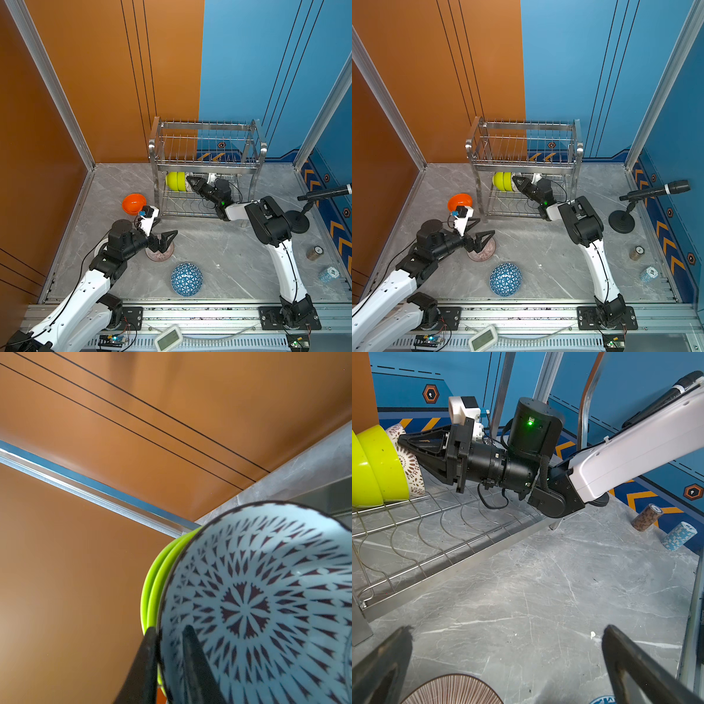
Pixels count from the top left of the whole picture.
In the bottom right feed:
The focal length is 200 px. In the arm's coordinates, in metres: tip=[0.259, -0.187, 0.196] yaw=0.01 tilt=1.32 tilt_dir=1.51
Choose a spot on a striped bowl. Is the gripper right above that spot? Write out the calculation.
Striped bowl: at (452, 690)
Going straight down, the gripper lands at: (469, 694)
Gap right in the image ≈ -0.015 m
Gap up in the image ≈ 0.002 m
Image right, in the arm's axes = (cos(yaw), sin(yaw)) = (cos(0.01), sin(0.01)) = (1.000, 0.010)
Image up, in the arm's axes = (-sin(yaw), cos(yaw)) = (-0.010, 1.000)
Move = gap right × image right + gap up × image up = -0.015 × (1.000, 0.010) + 0.002 × (-0.010, 1.000) = (-0.015, 0.002) m
Goal = tip + move = (0.259, -0.187) + (-0.015, 0.002) = (0.244, -0.185) m
Distance to move = √((-0.015)² + 0.002²) = 0.015 m
Lined up (within 0.02 m)? 0.015 < 0.02, so yes
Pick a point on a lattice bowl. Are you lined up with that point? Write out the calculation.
Lattice bowl: at (411, 470)
Going straight down, the gripper lands at: (469, 694)
Gap right in the image ≈ -0.129 m
Gap up in the image ≈ 0.232 m
Image right, in the arm's axes = (cos(yaw), sin(yaw)) = (cos(0.01), sin(0.01)) = (1.000, 0.010)
Image up, in the arm's axes = (-sin(yaw), cos(yaw)) = (-0.010, 1.000)
Move = gap right × image right + gap up × image up = -0.129 × (1.000, 0.010) + 0.232 × (-0.010, 1.000) = (-0.131, 0.231) m
Goal = tip + move = (0.259, -0.187) + (-0.131, 0.231) = (0.128, 0.044) m
Distance to move = √((-0.131)² + 0.231²) = 0.266 m
Lined up (within 0.02 m)? 0.266 ≥ 0.02, so no
